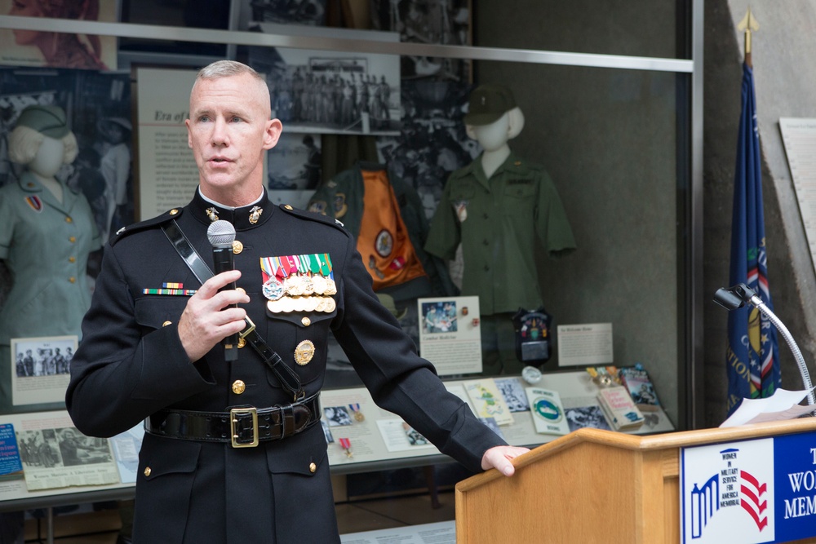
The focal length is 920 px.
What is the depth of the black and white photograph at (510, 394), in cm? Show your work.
Edge pixels: (505, 377), (521, 412)
True span ≈ 15.3 cm
Apparent span = √((521 − 505)² + (412 − 377)²) = 38 px
Distance = focal length × true span / apparent span = 920 × 15.3 / 38 = 370.4 cm
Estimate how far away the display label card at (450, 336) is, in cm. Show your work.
Edge pixels: (450, 297), (450, 376)
True span ≈ 32.0 cm
Apparent span = 376 − 297 = 79 px
Distance = focal length × true span / apparent span = 920 × 32.0 / 79 = 372.7 cm
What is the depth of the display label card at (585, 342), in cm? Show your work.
Edge pixels: (556, 344), (613, 344)
True span ≈ 23.7 cm
Apparent span = 613 − 556 = 57 px
Distance = focal length × true span / apparent span = 920 × 23.7 / 57 = 382.5 cm
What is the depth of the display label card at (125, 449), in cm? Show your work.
Edge pixels: (141, 421), (130, 483)
True span ≈ 21.3 cm
Apparent span = √((141 − 130)² + (483 − 421)²) = 63 px
Distance = focal length × true span / apparent span = 920 × 21.3 / 63 = 311.0 cm
